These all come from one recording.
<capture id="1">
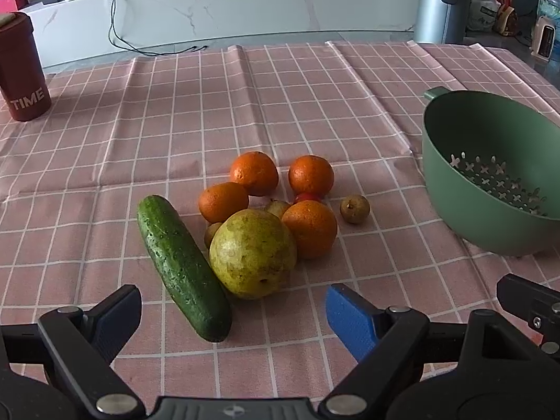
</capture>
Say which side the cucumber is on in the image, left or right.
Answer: left
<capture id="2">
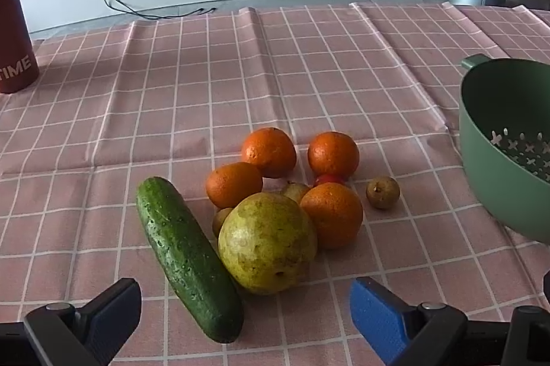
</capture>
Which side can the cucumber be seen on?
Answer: left
